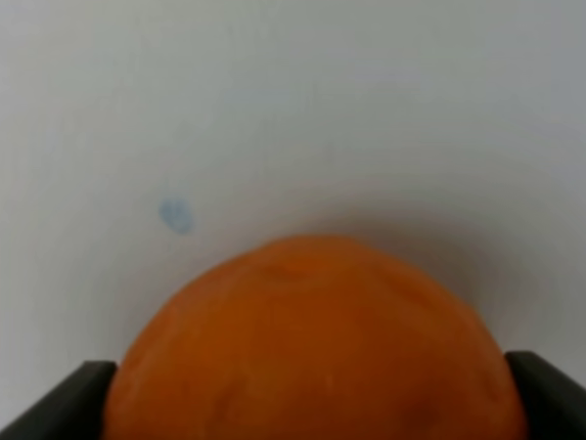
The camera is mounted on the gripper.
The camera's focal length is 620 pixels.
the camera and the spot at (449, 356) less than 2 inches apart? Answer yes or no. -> no
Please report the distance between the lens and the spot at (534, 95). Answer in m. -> 0.14 meters
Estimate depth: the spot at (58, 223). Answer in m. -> 0.14 meters
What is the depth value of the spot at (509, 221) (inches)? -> 6 inches
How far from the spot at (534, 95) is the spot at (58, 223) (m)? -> 0.11 meters
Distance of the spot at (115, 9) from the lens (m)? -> 0.13 meters
